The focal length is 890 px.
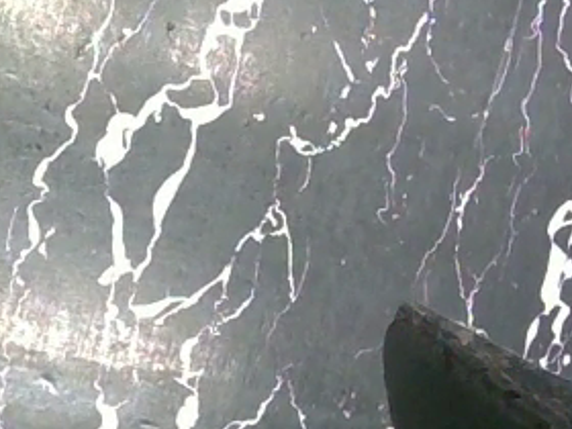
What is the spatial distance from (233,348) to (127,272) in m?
0.06

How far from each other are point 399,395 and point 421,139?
239mm

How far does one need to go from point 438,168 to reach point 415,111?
2.7cm

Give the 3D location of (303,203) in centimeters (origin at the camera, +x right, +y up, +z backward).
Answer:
(0.5, 0.4, -35.2)

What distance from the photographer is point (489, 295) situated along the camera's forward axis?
40.6cm

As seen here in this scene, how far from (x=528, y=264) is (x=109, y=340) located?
19.6cm

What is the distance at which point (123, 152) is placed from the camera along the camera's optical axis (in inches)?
12.25

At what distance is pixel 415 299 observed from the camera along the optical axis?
387 mm

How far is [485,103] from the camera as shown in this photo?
0.39 meters

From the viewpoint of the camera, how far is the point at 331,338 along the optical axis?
0.37 metres

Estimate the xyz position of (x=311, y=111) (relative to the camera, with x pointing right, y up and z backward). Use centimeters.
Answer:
(0.8, 4.0, -34.7)

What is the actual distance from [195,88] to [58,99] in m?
0.05

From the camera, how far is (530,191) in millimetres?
408

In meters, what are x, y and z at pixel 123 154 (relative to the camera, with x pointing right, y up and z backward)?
(-0.058, 0.022, -0.311)

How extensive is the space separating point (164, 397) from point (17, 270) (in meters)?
0.08

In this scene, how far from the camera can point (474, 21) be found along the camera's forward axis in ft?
1.24

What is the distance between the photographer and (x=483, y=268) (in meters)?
0.40

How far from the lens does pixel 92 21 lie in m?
0.30
